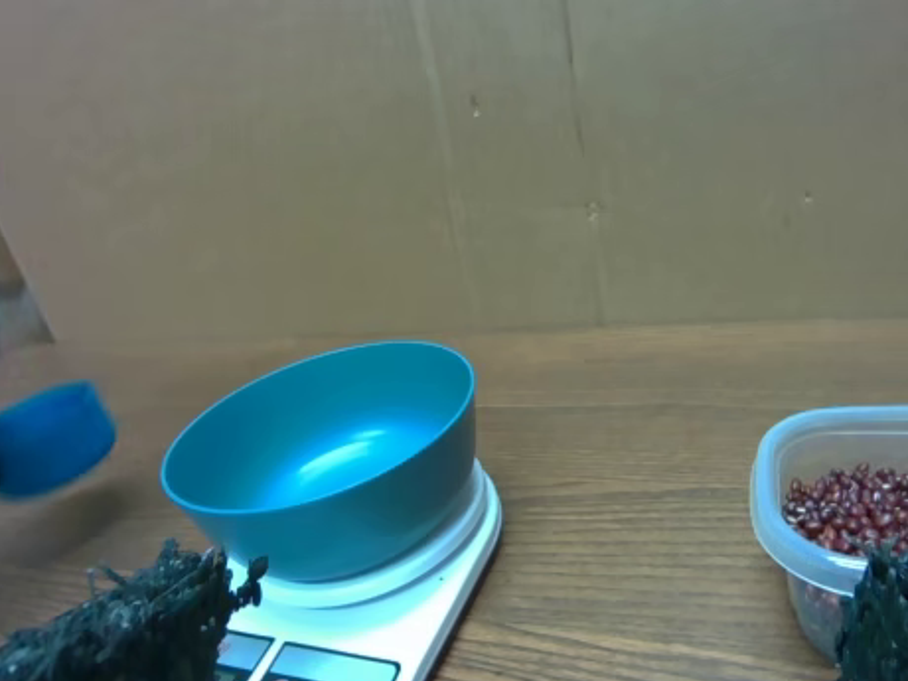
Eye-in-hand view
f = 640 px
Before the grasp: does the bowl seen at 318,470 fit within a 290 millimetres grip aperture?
Yes
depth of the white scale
I'd say 304 millimetres.
